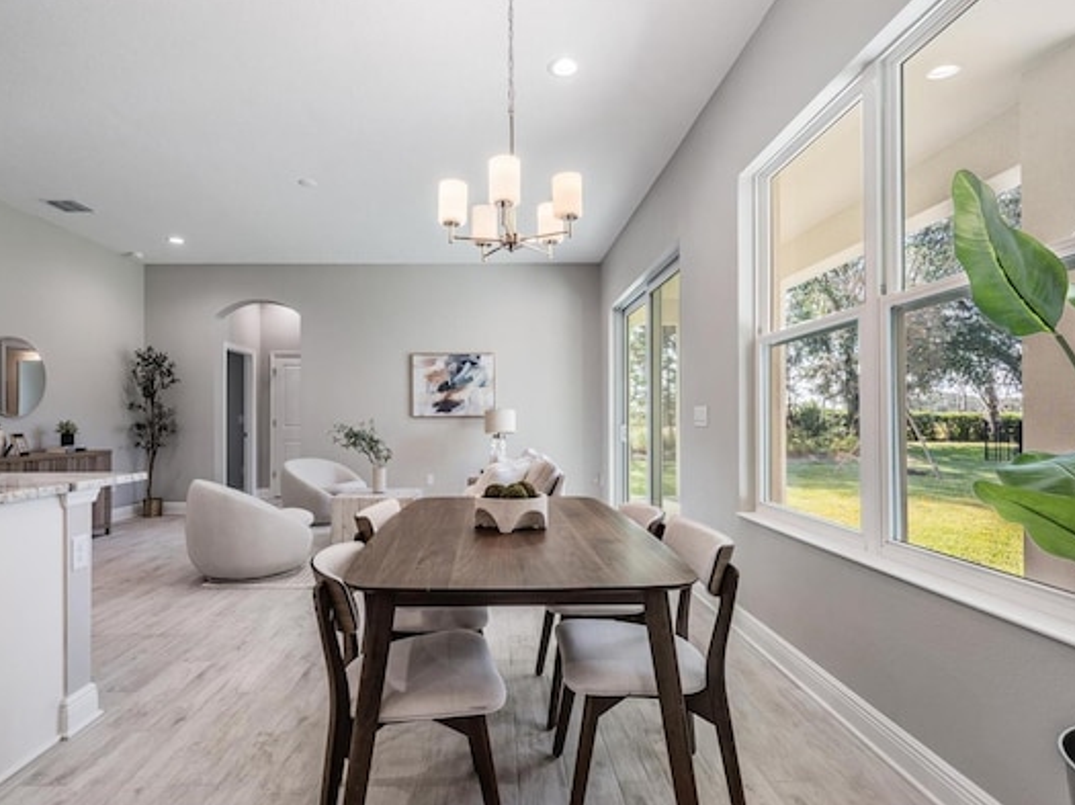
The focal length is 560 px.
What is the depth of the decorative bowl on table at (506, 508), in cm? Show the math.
Endpoints: (474, 508), (548, 508)
True size ≈ 23.7 cm
Size in pixels = 548 − 474 = 74 px
Distance from the camera = focal length × true size / size in pixels = 560 × 23.7 / 74 = 179.4 cm
